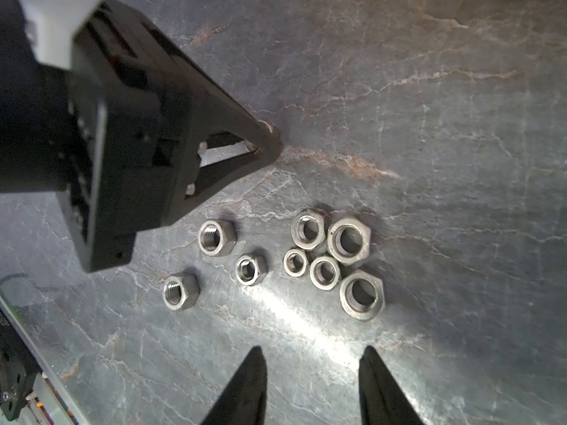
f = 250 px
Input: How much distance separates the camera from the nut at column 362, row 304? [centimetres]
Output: 14.2 cm
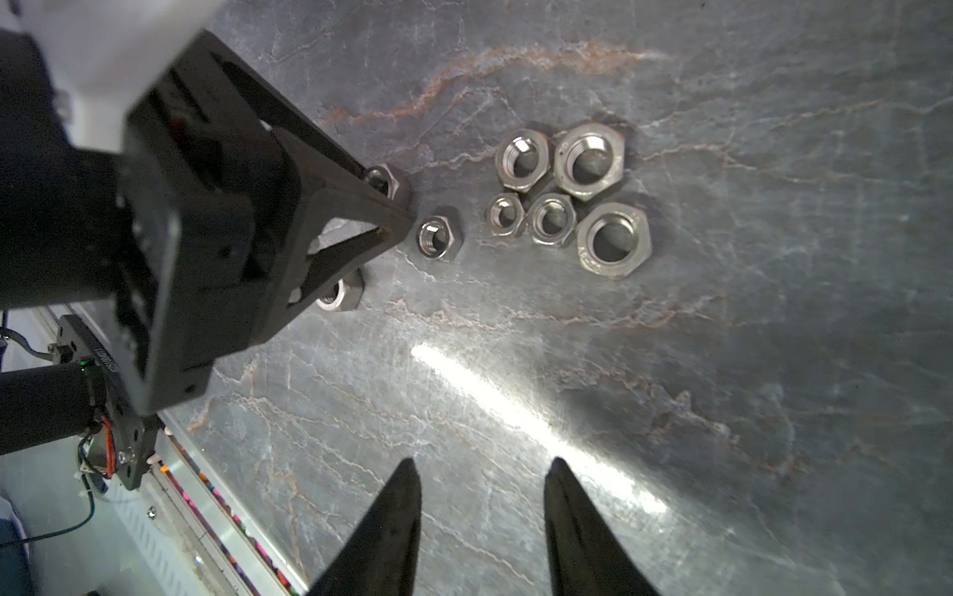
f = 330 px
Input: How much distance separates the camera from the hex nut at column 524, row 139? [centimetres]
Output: 13.4 cm
